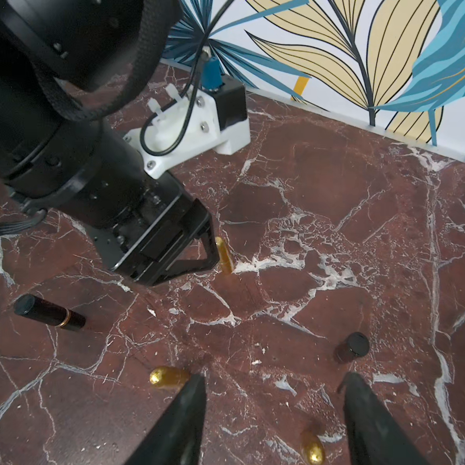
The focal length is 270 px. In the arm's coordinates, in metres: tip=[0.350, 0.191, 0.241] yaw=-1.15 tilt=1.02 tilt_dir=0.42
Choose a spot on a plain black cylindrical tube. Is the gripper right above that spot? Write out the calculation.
Plain black cylindrical tube: at (31, 306)
Going straight down, the gripper lands at: (274, 404)
Offset right in the image ≈ -0.240 m
Offset up in the image ≈ 0.074 m
Image right, in the arm's axes = (cos(yaw), sin(yaw)) = (cos(-1.15), sin(-1.15)) = (0.408, -0.913)
Image up, in the arm's axes = (-sin(yaw), cos(yaw)) = (0.913, 0.408)
Move = offset right × image right + offset up × image up = -0.240 × (0.408, -0.913) + 0.074 × (0.913, 0.408) = (-0.030, 0.249) m
New position = tip + move = (0.350, 0.191) + (-0.030, 0.249) = (0.320, 0.440) m
Distance to move = √((-0.030)² + 0.249²) = 0.251 m
Lined up (within 0.02 m)? 0.251 ≥ 0.02, so no
